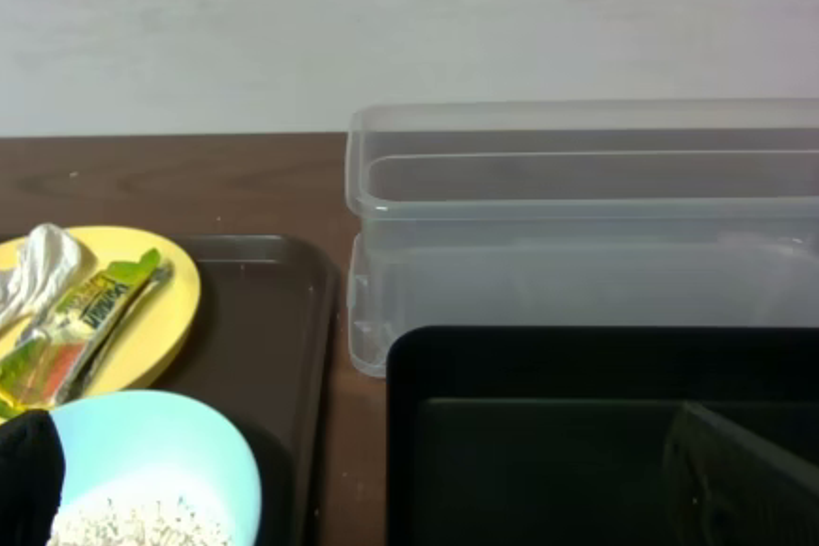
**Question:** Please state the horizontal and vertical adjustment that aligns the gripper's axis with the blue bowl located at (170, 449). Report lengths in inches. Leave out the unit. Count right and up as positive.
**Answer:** [-3.0, -4.5]

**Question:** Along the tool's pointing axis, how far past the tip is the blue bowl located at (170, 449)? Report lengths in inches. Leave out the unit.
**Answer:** 4.8

